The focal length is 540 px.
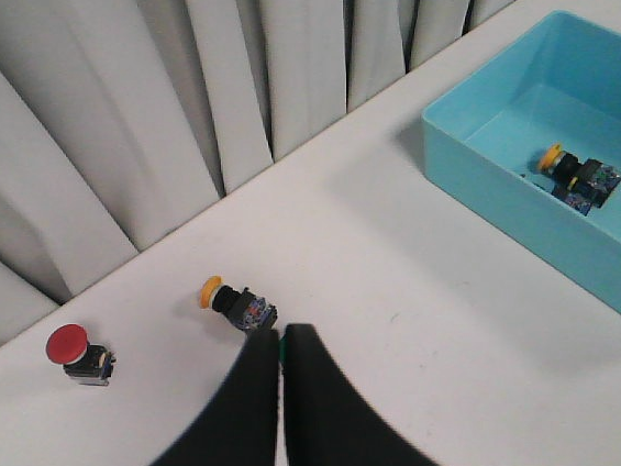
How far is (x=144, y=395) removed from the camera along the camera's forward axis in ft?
1.76

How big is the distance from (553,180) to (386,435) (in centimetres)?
60.5

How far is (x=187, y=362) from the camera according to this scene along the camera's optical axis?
21.63 inches

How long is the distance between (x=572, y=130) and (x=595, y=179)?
111 mm

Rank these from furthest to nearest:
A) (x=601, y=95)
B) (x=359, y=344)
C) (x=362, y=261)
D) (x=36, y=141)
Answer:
(x=601, y=95) → (x=362, y=261) → (x=359, y=344) → (x=36, y=141)

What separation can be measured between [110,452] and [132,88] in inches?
13.18

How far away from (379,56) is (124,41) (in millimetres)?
355

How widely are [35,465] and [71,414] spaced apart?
0.170ft

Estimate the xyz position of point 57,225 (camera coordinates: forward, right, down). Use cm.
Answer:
(50.3, -23.7, -0.7)

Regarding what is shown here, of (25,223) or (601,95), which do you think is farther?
(601,95)

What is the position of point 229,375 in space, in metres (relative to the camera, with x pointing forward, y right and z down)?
(0.093, -0.014, 0.024)

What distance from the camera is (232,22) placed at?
47.7 centimetres

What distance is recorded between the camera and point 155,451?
0.51 metres

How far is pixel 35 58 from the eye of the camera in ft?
1.34

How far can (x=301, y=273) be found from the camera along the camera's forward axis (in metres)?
0.59

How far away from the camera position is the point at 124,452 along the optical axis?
1.664ft

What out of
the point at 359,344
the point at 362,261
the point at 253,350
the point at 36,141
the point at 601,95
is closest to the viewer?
the point at 253,350

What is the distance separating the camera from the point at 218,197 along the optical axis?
663 mm

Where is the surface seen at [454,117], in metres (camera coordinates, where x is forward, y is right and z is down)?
(0.603, 0.160, -0.129)

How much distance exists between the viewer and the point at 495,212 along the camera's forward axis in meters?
0.58

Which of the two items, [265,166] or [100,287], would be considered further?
[265,166]

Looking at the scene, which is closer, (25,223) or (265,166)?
(25,223)

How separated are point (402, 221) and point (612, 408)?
0.866ft
